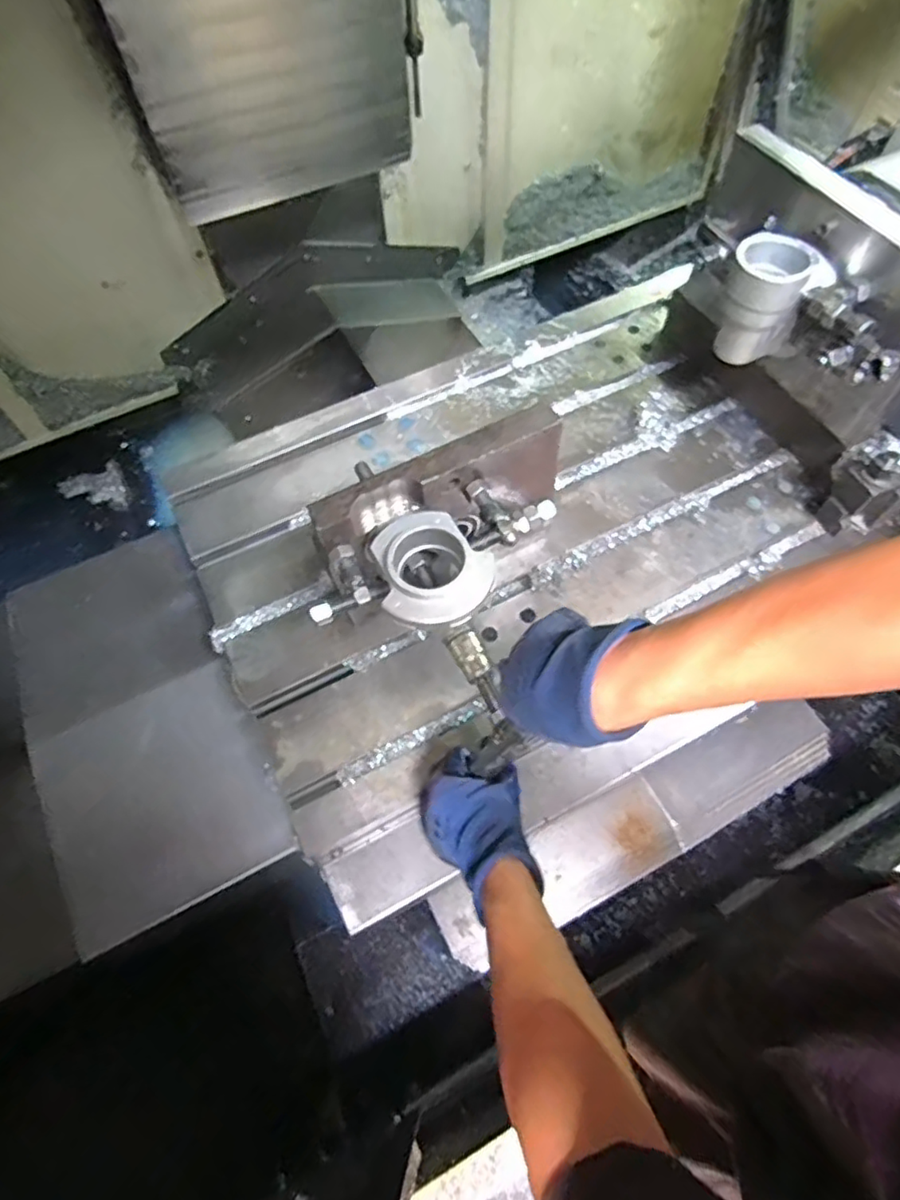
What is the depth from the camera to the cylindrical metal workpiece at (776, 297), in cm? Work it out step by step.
Edges: (804, 241), (714, 355)
Real size across the view ≈ 15.4 cm
Apparent size = √((804 - 714)² + (355 - 241)²) = 145 px
Focal length ≈ 620 px
Distance = focal length · real size / apparent size = 620 · 15.4 / 145 = 65.8 cm
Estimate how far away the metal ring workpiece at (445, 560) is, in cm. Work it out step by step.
Edges: (372, 559), (494, 559)
Real size across the view ≈ 10.8 cm
Apparent size = 494 - 372 = 122 px
Distance = focal length · real size / apparent size = 620 · 10.8 / 122 = 54.9 cm
